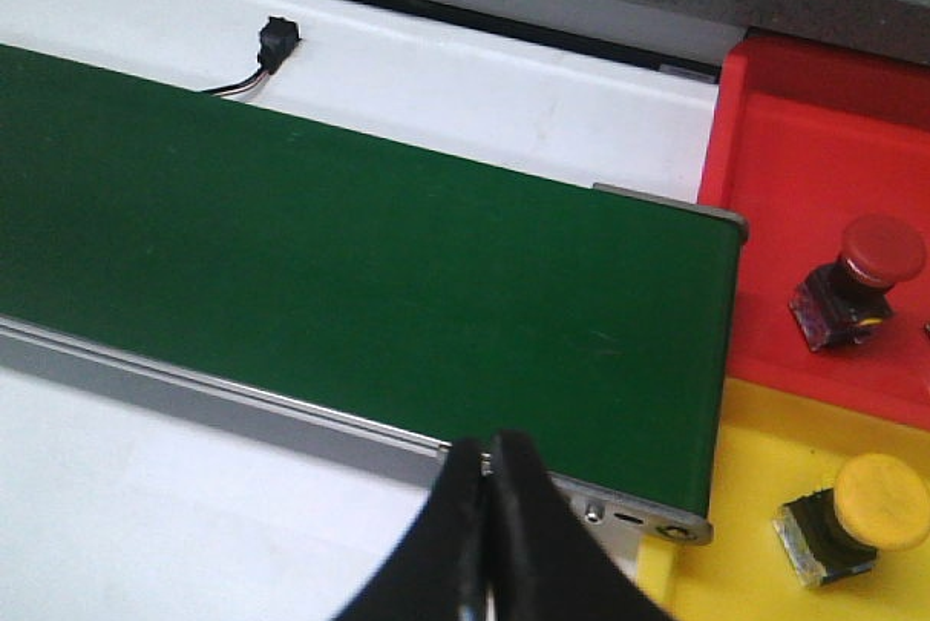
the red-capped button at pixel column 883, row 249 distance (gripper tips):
30.1 cm
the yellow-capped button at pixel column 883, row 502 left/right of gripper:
right
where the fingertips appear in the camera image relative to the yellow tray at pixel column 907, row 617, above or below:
above
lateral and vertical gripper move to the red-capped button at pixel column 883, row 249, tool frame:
17.9 cm to the right, 3.5 cm down
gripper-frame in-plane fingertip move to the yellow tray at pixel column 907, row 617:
18.4 cm to the right, 18.5 cm down
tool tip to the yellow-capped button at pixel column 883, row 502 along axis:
14.7 cm
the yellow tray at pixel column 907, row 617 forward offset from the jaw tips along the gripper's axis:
17.0 cm
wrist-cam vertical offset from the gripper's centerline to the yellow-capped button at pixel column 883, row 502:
10.7 cm down
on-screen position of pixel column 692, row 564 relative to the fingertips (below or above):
below
